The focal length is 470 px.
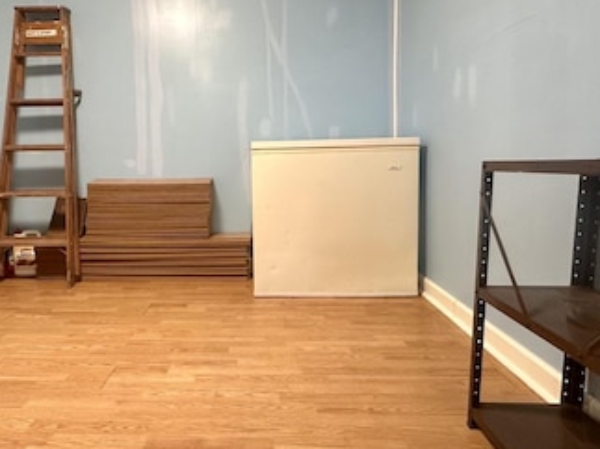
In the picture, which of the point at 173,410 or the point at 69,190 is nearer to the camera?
the point at 173,410

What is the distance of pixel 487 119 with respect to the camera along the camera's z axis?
6.30ft

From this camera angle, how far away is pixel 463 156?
2160 mm

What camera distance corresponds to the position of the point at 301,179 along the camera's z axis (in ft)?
8.13

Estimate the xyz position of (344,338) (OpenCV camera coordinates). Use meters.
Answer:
(0.16, 0.46, 2.01)

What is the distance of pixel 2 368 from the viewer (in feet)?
5.15

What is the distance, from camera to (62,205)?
2965mm

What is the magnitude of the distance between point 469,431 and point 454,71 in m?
1.51

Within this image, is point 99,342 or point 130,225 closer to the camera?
point 99,342

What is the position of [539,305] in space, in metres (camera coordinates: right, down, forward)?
(0.55, 0.19, 1.24)

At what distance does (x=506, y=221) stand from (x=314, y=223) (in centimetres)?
98

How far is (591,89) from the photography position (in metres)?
1.36

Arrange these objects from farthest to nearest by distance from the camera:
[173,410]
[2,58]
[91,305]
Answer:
[2,58] → [91,305] → [173,410]

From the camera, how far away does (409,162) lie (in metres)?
2.51

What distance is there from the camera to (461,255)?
2.23 m

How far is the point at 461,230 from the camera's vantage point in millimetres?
2229

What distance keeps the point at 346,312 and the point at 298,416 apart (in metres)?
0.99

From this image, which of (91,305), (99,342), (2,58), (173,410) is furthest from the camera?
(2,58)

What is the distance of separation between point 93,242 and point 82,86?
3.52 feet

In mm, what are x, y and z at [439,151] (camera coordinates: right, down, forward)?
(660, -375, 2440)

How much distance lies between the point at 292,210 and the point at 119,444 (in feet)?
4.99

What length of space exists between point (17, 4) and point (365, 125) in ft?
8.06
